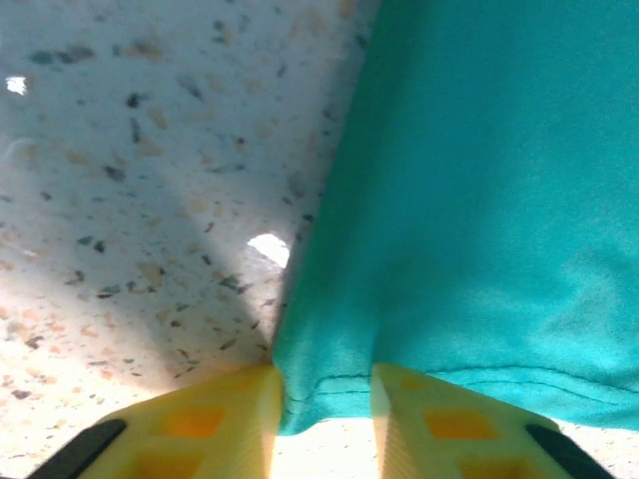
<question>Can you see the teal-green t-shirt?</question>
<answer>yes</answer>
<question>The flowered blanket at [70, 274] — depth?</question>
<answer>No flowered blanket in view, so I can't say.</answer>
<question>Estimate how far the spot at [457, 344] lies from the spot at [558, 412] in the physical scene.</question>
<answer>6.3 centimetres</answer>
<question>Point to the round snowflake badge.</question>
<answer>I can't find the round snowflake badge in this picture.</answer>
